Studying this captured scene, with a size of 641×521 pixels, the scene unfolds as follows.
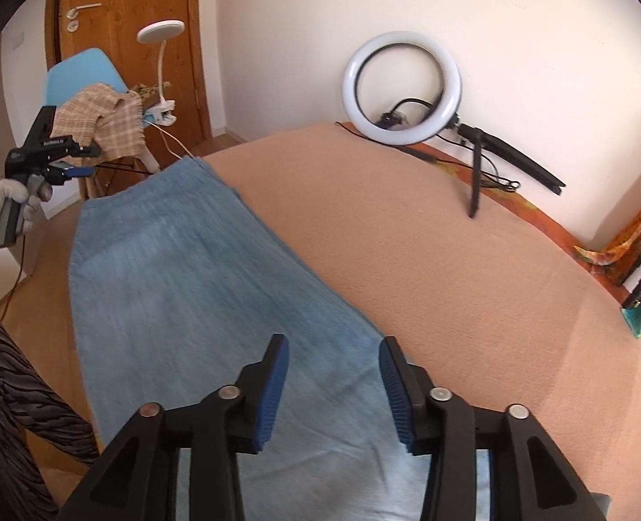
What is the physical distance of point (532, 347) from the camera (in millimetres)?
177

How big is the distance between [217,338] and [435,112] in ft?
1.47

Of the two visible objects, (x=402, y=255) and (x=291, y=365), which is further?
(x=402, y=255)

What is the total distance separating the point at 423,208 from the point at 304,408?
25.8cm

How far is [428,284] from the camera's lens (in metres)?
0.23

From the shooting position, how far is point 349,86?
468 millimetres

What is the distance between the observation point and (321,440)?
137mm

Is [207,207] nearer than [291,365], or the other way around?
[291,365]

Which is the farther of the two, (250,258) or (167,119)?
(167,119)

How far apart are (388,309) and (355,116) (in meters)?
0.41

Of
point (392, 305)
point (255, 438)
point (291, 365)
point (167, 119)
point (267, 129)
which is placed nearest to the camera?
point (255, 438)

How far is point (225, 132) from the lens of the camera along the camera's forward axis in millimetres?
1557

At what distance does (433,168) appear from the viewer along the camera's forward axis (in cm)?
38.3

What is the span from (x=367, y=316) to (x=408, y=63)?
1.600ft

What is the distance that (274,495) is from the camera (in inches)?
4.41

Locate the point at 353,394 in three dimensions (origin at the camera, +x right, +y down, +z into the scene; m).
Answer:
(0.020, 0.083, 0.155)

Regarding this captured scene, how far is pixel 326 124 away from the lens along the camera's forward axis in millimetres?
537

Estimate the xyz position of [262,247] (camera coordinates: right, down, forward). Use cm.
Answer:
(-5.3, -1.2, 24.7)

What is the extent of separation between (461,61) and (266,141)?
15.57 inches

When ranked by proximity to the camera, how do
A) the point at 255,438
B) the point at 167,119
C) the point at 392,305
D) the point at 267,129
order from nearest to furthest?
the point at 255,438 → the point at 392,305 → the point at 167,119 → the point at 267,129

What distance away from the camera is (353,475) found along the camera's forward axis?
0.12 metres

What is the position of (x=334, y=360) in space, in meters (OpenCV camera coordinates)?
(0.009, 0.065, 0.171)

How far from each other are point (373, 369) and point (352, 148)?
0.38 metres
